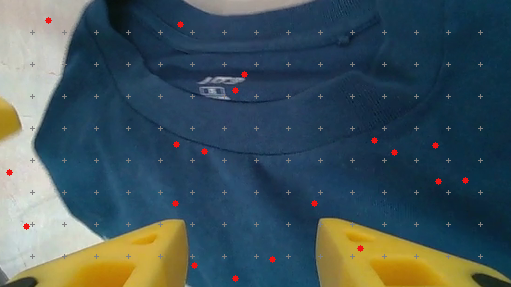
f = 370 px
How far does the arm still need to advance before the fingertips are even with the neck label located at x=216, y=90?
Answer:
4 inches
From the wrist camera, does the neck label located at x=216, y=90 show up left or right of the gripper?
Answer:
left
